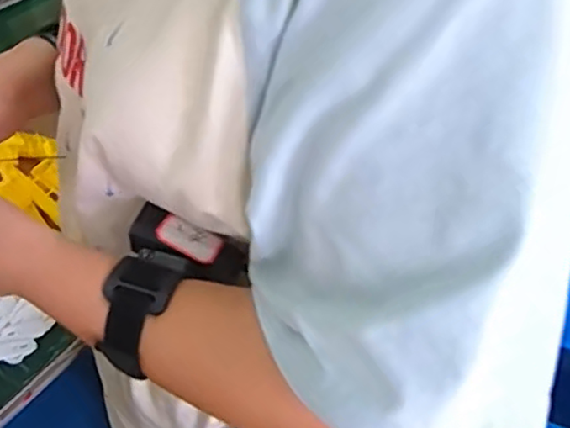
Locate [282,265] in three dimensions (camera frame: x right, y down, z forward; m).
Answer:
(-0.002, 0.026, 0.323)

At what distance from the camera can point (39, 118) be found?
51.7 centimetres

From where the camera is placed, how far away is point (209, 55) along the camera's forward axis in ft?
0.948

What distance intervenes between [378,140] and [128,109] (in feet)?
0.461

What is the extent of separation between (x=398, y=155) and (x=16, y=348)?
53.7 cm

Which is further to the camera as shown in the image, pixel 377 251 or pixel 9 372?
pixel 9 372

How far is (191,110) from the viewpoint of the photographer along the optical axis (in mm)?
308

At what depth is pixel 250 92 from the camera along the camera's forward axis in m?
0.289

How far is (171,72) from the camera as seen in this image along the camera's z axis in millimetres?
308

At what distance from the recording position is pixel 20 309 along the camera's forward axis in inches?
26.59

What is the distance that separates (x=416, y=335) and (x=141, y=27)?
0.199 m

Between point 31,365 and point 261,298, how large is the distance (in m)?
0.422

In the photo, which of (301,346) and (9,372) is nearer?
(301,346)

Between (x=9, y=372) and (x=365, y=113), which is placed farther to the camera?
(x=9, y=372)

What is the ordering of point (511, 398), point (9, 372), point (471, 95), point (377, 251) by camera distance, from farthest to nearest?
point (9, 372), point (511, 398), point (377, 251), point (471, 95)

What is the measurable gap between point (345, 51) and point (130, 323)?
0.172m

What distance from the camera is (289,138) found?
0.897 feet

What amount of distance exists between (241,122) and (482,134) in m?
0.108

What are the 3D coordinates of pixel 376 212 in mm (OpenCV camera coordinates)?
(35, 0, 261)

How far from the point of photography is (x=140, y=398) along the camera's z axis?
0.479 metres

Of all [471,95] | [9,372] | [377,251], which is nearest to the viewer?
[471,95]

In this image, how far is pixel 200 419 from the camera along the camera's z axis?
46.0cm

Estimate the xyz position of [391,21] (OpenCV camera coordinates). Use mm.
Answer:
(36, -67, 238)
